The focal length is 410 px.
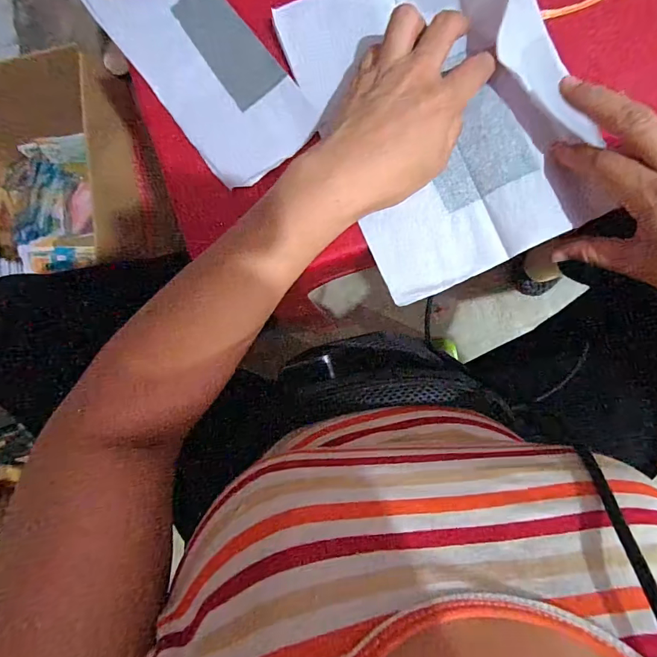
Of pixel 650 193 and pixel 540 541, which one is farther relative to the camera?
pixel 650 193

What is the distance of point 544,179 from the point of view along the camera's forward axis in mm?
268

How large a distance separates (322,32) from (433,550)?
0.338 meters

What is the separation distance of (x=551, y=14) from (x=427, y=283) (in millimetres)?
213

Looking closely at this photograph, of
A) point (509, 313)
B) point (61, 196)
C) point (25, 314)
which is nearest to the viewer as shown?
point (25, 314)

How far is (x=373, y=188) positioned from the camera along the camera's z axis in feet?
0.796

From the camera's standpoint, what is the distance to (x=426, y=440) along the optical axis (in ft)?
0.891

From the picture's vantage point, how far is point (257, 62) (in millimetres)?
311

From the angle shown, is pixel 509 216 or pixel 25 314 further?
pixel 25 314

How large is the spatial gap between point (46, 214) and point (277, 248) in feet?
2.673

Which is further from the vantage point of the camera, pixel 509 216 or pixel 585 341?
pixel 585 341

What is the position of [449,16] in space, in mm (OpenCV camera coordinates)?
(76, -195, 242)

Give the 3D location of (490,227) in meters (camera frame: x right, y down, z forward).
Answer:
(0.114, -0.071, 0.278)

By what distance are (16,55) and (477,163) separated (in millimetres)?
1127

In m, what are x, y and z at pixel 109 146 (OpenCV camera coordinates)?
(-0.317, -0.270, 0.615)

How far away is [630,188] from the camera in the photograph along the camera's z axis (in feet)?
0.724

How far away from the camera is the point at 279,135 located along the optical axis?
0.306 m

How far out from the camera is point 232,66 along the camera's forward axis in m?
0.314

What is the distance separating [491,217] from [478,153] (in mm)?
48

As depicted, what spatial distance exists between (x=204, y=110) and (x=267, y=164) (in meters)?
0.069

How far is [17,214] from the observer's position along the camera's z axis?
852 millimetres

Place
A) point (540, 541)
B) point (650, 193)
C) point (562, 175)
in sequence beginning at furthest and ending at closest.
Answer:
point (562, 175) > point (650, 193) > point (540, 541)

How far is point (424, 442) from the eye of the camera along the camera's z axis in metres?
0.269
